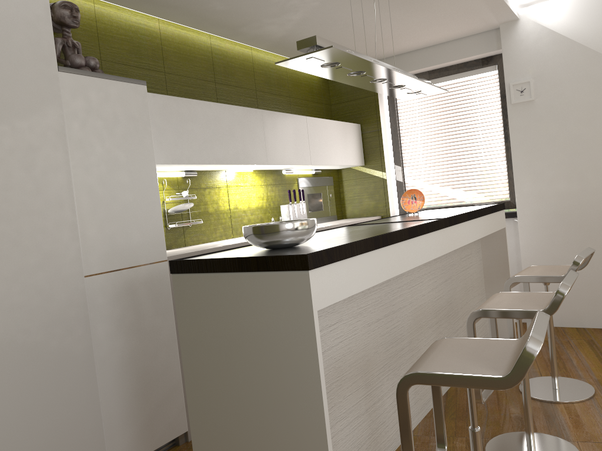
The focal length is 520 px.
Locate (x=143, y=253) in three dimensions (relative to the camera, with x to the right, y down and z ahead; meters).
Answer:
(-0.86, 0.16, 2.84)

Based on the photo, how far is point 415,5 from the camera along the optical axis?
3.85 m

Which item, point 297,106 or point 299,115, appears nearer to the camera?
point 299,115

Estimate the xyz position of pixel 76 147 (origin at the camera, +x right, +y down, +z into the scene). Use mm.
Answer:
(-1097, -380, 2543)

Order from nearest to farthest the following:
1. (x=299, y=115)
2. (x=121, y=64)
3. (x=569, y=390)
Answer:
(x=569, y=390)
(x=121, y=64)
(x=299, y=115)

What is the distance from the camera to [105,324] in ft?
8.57

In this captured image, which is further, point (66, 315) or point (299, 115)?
point (299, 115)

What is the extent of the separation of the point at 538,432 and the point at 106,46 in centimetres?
334

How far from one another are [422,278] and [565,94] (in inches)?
92.4

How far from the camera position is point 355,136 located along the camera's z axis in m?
5.34

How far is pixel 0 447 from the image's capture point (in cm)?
215

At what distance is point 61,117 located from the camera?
2485 mm

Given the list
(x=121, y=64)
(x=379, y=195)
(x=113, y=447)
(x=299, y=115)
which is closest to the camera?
(x=113, y=447)

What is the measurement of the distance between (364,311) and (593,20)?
334 cm

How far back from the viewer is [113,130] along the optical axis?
2729 mm

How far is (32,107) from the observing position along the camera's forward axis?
2367 millimetres

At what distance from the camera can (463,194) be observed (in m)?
5.15

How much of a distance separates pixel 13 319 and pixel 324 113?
393 cm

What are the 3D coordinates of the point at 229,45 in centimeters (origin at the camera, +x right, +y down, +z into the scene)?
(-59, -148, 429)

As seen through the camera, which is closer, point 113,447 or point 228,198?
point 113,447

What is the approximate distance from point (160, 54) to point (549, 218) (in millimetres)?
3413

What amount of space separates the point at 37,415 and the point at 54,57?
1645 mm

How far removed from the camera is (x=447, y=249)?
2.92 metres
